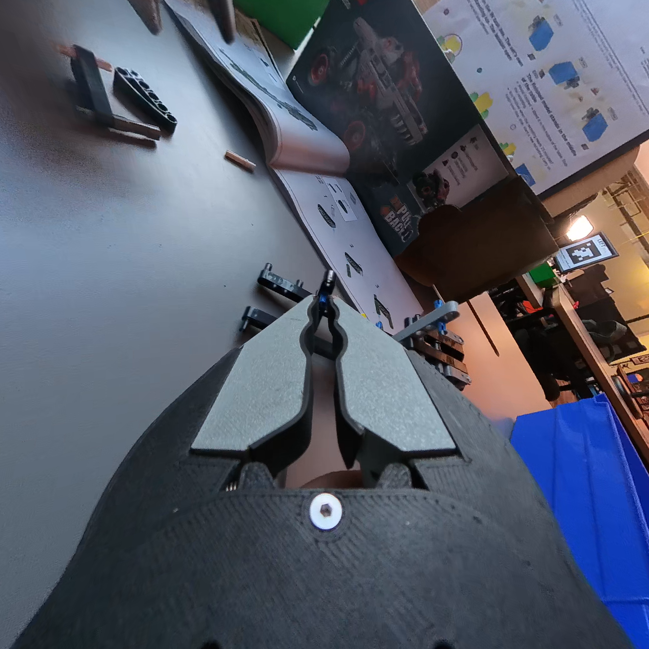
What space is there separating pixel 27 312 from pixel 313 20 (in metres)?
0.506

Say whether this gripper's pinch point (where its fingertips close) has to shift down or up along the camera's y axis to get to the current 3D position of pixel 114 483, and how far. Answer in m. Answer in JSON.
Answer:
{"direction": "down", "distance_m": 0.048}

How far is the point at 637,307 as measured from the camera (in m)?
4.317

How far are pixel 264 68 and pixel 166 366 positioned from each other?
36.6 cm

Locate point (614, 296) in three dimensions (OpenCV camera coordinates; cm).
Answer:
(476.1, -45.8, 447.3)

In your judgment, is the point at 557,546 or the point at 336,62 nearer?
the point at 557,546

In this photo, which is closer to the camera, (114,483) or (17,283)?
(114,483)

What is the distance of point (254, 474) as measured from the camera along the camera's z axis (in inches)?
2.30

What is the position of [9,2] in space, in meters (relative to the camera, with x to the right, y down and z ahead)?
(-0.170, -0.174, 0.147)

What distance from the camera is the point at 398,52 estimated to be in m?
0.264

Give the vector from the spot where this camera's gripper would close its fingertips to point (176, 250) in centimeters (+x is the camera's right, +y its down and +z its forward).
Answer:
(-8.2, -2.7, 0.0)

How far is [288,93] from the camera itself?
1.069 feet

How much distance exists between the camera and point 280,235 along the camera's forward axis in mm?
217

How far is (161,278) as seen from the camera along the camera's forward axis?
141mm

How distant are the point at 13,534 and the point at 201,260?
13.0cm

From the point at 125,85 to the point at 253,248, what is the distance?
121mm

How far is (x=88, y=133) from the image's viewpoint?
146mm

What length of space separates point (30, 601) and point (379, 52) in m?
0.425

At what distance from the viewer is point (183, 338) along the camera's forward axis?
0.136m

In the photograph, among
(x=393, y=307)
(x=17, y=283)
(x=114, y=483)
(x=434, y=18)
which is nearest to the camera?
(x=114, y=483)

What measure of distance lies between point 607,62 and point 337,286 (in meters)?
0.453

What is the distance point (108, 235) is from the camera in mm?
133

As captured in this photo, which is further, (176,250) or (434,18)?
(434,18)

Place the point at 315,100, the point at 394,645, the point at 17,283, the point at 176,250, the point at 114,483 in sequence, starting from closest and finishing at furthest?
1. the point at 394,645
2. the point at 114,483
3. the point at 17,283
4. the point at 176,250
5. the point at 315,100

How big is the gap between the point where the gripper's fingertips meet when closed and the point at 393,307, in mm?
153

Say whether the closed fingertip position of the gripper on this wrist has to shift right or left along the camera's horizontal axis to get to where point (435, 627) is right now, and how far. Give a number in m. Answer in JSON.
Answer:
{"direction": "right", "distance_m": 0.016}

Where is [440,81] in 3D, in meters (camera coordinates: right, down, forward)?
(0.108, -0.225, 0.252)
